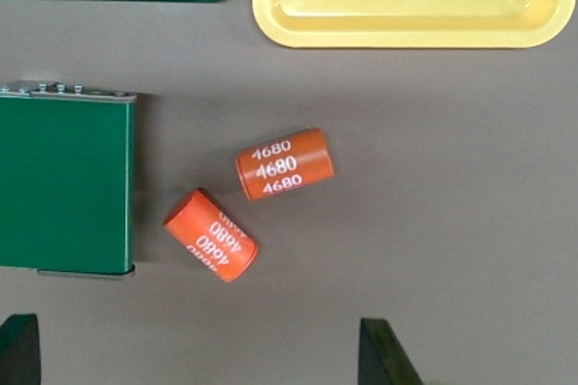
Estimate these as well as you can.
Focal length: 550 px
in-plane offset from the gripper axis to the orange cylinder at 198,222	left by 0.023 m and down by 0.055 m
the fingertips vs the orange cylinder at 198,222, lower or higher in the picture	lower
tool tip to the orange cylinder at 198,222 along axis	0.313 m
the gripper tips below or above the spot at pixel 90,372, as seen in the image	above
